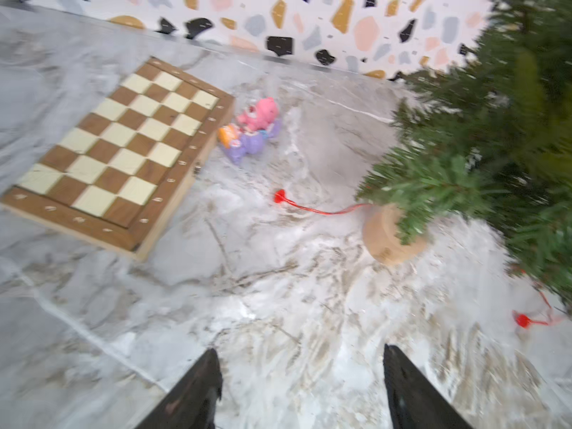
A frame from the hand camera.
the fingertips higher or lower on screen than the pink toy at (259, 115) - lower
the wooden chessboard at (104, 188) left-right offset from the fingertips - left: 20 centimeters
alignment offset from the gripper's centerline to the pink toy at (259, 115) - left: 7 centimeters, then up: 6 centimeters
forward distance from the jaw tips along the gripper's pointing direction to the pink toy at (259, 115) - 32 centimeters
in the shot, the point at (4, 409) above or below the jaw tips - below
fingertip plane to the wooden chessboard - 17 centimeters
